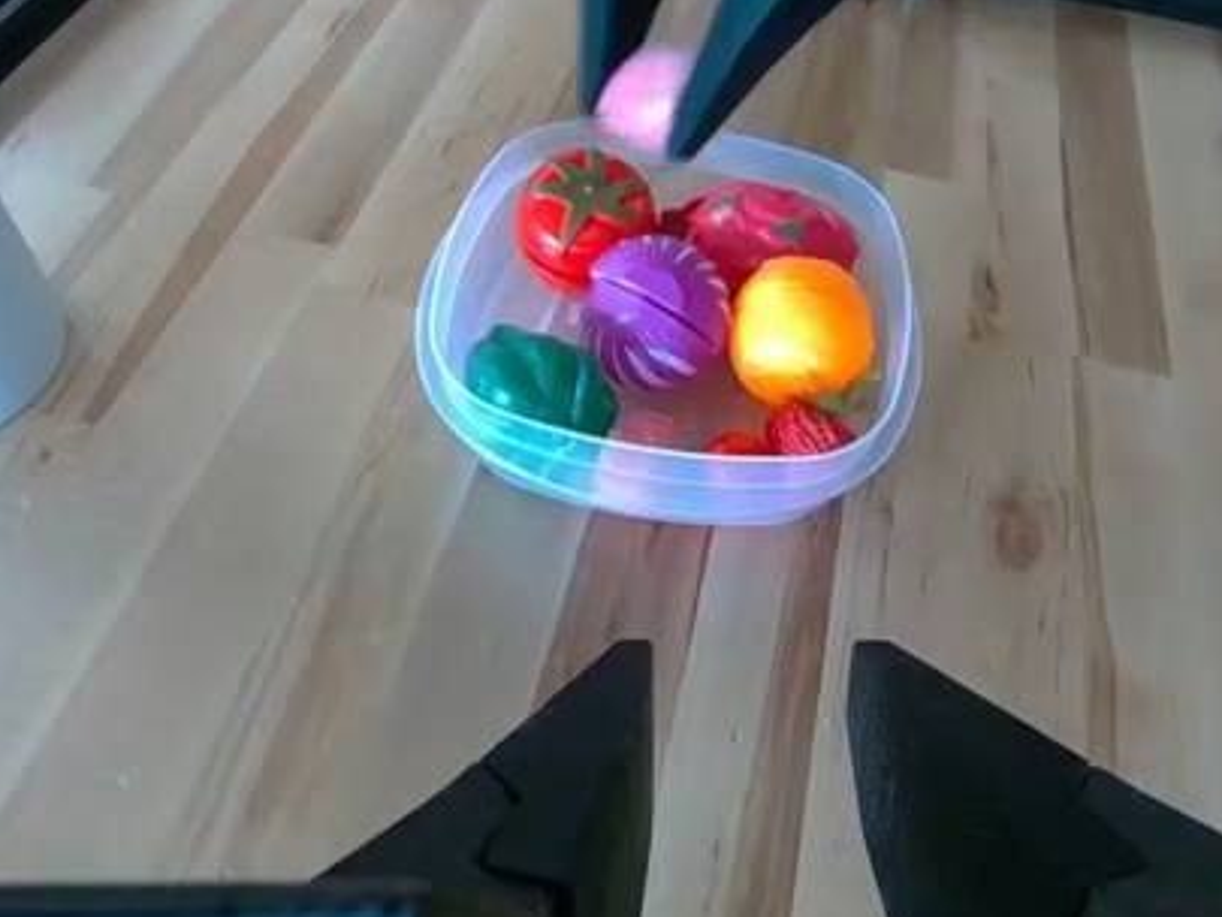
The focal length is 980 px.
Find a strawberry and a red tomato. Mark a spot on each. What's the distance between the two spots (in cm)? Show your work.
Strawberry: pixel (804, 432), depth ≈ 32.2 cm
Red tomato: pixel (589, 197), depth ≈ 35.3 cm
Gap in the image plane ≈ 11.5 cm
Depth gap = 35.3 - 32.2 = 3.1 cm
Distance = √(gap in the image plane² + depth gap²) = √(11.5² + 3.1²) = 11.9 cm
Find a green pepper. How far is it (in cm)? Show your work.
Location: (535, 375)
Edges: (472, 355), (618, 404)
Apparent span = √((618 - 472)² + (404 - 355)²) = 154 px
True span ≈ 5.0 cm
Distance = focal length × true span / apparent span = 980 × 5.0 / 154 = 31.8 cm
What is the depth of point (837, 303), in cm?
33.0
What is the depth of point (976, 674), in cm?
31.5
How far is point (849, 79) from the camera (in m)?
0.498
